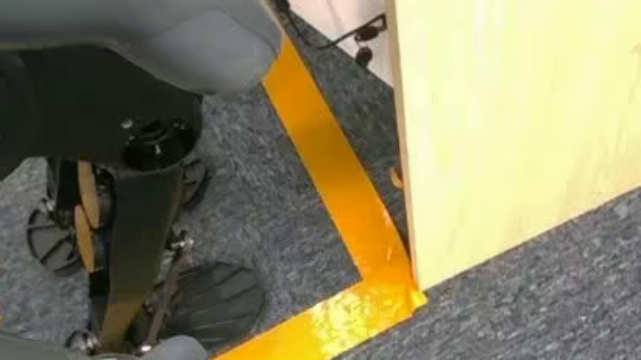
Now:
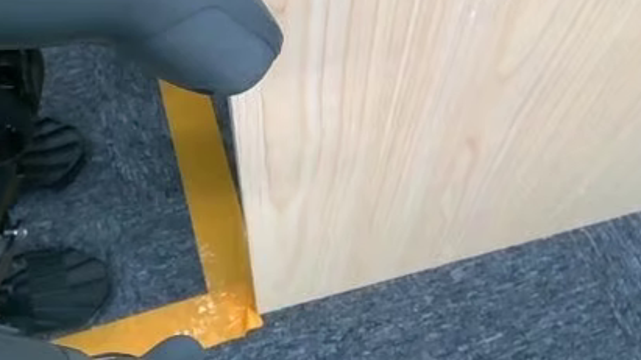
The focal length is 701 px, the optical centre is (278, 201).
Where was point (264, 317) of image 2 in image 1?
[427, 293]
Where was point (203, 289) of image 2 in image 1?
[357, 277]
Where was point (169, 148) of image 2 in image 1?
[289, 147]
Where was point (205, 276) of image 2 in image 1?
[356, 264]
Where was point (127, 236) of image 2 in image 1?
[268, 240]
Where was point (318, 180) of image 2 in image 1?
[482, 116]
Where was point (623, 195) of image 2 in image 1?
out of view
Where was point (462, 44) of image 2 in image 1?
out of view
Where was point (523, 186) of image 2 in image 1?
out of view
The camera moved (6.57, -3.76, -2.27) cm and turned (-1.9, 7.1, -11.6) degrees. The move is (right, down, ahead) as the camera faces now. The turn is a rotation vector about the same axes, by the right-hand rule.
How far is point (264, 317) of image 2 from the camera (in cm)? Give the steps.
In image 1: (427, 293)
Lens distortion: small
With the camera's turn undone = (427, 293) rotated by (1.9, -7.1, 11.6) degrees = (320, 287)
Parallax in x = 320 - 264 = 56 px
Pixels from centre = 320 - 278 = 42 px
Depth = (focal length · move right - pixels from centre · move ahead) / parallax = (701 · 6.57 - 42 · (-2.27)) / 56 = (4605.57 - (-95.34)) / 56 = 4700.91 / 56 = 83.9 cm
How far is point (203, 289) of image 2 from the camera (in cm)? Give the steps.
In image 1: (357, 277)
Lens distortion: small
With the camera's turn undone = (357, 277) rotated by (1.9, -7.1, 11.6) degrees = (256, 259)
Parallax in x = 256 - 203 = 53 px
Pixels from centre = 256 - 278 = -22 px
Depth = (focal length · move right - pixels from centre · move ahead) / parallax = (701 · 6.57 - (-22) · (-2.27)) / 53 = (4605.57 - 49.94) / 53 = 4555.63 / 53 = 86.0 cm
